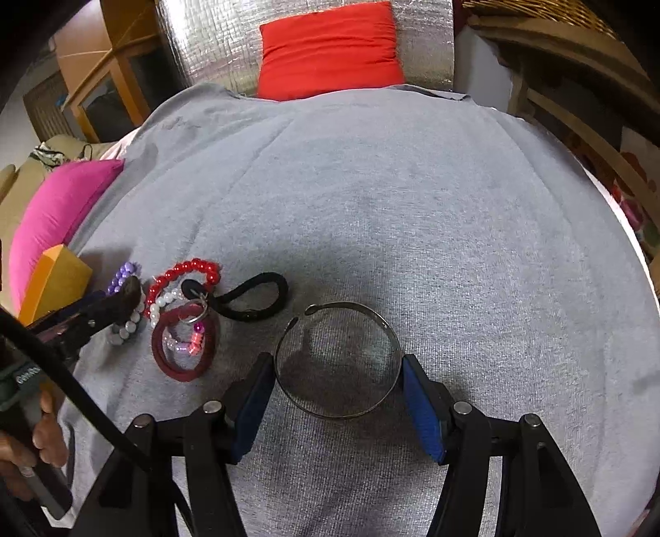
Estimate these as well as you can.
### Locate a grey cloth with one point.
(x=412, y=206)

### depth from camera for the point at (x=474, y=223)
16 centimeters

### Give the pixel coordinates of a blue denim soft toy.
I can't tell, because I don't see any blue denim soft toy.

